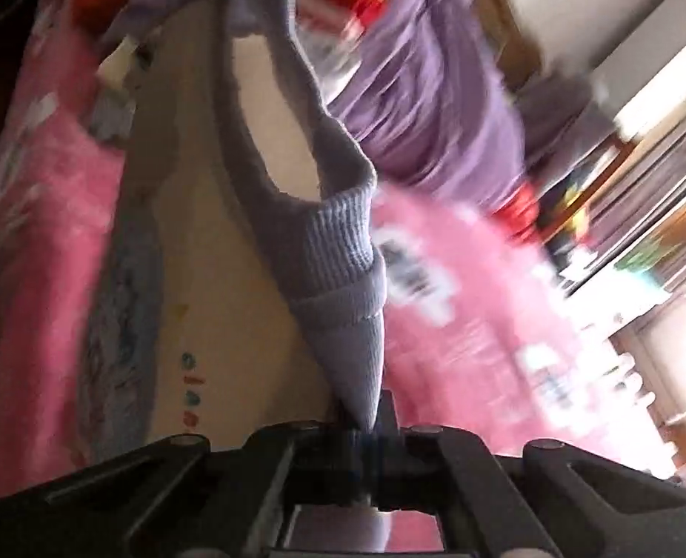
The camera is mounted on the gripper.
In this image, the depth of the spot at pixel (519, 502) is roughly 70 mm.
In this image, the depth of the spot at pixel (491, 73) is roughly 1165 mm.
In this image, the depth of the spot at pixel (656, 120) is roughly 2144 mm.
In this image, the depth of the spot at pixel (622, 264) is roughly 2735 mm.
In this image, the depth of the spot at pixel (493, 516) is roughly 66 mm.
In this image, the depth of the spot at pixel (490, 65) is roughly 1171 mm.
